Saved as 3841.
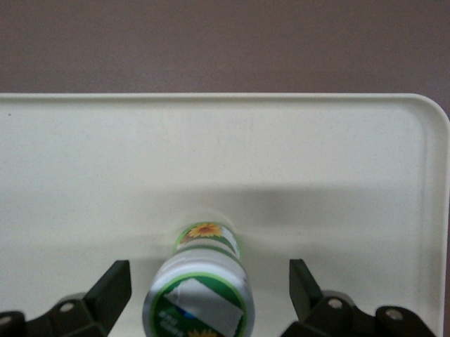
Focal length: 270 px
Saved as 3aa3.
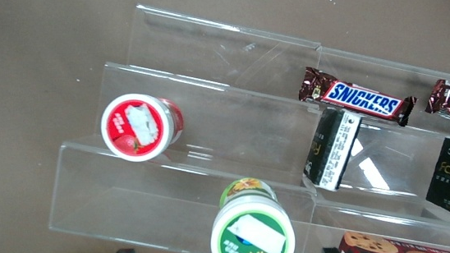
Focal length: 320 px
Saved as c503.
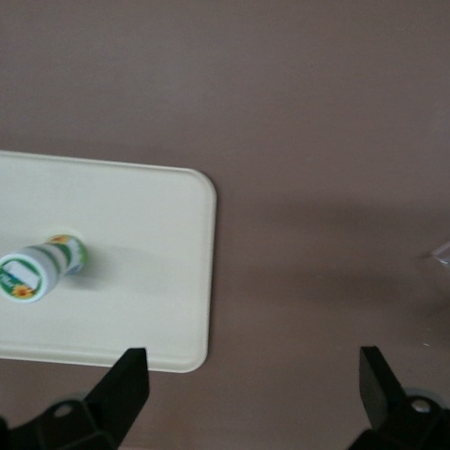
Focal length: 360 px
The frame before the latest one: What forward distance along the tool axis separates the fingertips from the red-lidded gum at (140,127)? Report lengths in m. 0.104
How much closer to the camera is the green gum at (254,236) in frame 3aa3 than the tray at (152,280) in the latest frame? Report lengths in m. 0.245
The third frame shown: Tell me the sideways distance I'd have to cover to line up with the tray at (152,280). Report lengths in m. 0.150 left
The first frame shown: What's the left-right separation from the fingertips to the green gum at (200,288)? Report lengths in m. 0.003 left
